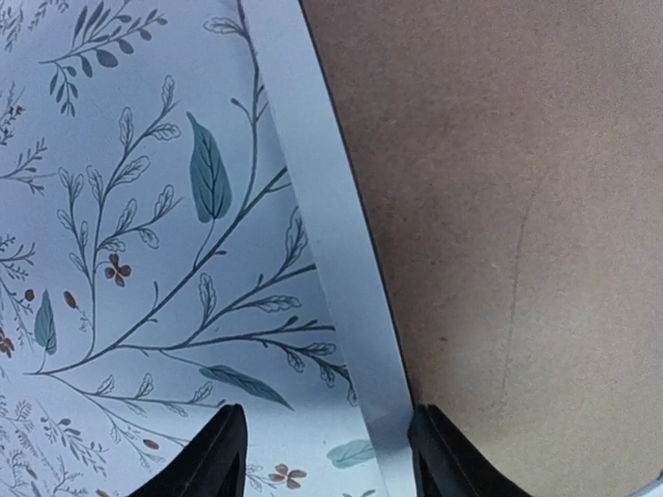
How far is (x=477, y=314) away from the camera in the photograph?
0.093 m

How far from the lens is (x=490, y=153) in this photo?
86 millimetres

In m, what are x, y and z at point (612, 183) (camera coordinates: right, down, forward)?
(0.086, -0.018, 0.081)

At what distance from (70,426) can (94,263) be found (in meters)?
0.100

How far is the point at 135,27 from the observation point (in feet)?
0.321

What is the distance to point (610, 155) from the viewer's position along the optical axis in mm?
80

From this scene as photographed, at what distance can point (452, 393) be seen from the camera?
0.320 ft

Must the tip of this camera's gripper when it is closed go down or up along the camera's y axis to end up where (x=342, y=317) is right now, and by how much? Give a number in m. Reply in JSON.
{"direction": "up", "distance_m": 0.031}

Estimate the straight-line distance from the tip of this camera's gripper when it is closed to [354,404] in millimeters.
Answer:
20

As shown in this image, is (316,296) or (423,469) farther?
(316,296)

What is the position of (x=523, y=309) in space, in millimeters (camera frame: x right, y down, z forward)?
(57, 19, 91)

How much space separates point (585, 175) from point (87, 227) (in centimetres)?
16.8

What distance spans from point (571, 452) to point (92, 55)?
0.237 meters

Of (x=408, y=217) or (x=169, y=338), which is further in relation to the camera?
(x=169, y=338)

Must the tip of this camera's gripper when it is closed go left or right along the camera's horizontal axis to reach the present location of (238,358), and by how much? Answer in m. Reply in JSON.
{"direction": "left", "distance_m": 0.031}

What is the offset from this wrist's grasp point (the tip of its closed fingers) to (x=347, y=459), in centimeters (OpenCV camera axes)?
(0.7, 2.9, 2.2)

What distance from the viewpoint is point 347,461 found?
116mm

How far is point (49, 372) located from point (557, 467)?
0.750 ft

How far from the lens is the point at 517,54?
8.0 cm

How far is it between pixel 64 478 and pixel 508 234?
0.269 meters

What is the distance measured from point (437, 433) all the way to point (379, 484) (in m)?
0.065

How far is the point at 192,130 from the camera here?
0.334 feet

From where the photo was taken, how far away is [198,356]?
4.51 inches

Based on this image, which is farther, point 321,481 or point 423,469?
point 321,481

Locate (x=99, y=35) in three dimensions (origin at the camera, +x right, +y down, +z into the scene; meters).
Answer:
(-0.087, -0.080, 0.099)
